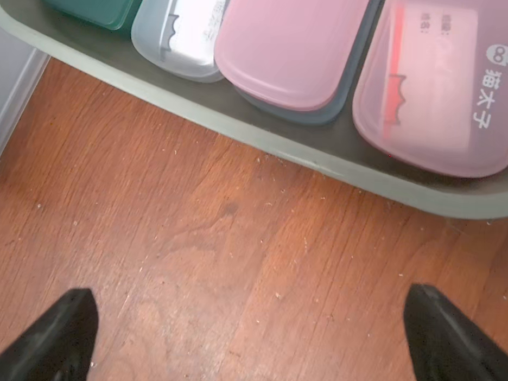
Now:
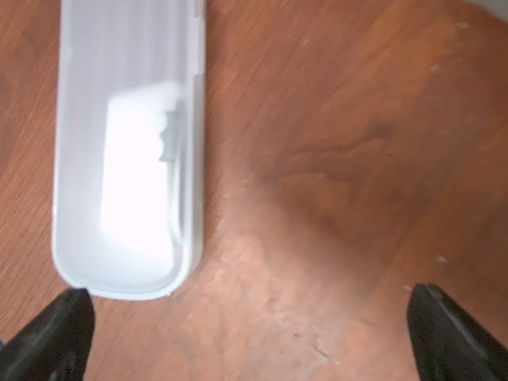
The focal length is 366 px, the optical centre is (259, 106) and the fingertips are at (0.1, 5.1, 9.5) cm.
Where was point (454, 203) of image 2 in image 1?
[280, 252]
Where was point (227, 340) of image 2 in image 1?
out of view
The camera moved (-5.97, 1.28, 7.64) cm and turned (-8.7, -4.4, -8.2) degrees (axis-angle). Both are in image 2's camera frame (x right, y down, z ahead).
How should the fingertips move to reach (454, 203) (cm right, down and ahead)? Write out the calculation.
Match in image 1: (280, 252)
Lens distortion: small
Corrected for the turn = (280, 252) rotated by (8.7, 4.4, 8.2) degrees = (290, 195)
Shift in x = 290 − 454 = -164 px
Pixels from centre = 290 − 259 = 31 px
Depth = (focal length × move right − pixels from centre × move ahead) / shift = (366 × (-5.97) − 31 × 7.64) / (-164) = (-2185.02 − 236.84) / (-164) = -2421.86 / (-164) = 14.8 cm
Right of the camera ≈ 7.9 cm
Down from the camera ≈ 3.7 cm
Offset = (right, down, depth) − fingertips = (7.9, 3.7, 14.8) − (0.1, 5.1, 9.5) = (7.8, -1.4, 5.3) cm
Would the fingertips close on that exact spot? no
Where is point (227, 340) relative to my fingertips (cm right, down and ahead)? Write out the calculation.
Match in image 1: out of view, so can't triangulate
Estimated depth ≈ 16.9 cm
Right of the camera ≈ -1.5 cm
Down from the camera ≈ 10.1 cm
Offset = (right, down, depth) − fingertips = (-1.5, 10.1, 16.9) − (0.1, 5.1, 9.5) = (-1.6, 5.0, 7.4) cm
Would the fingertips close on that exact spot? no
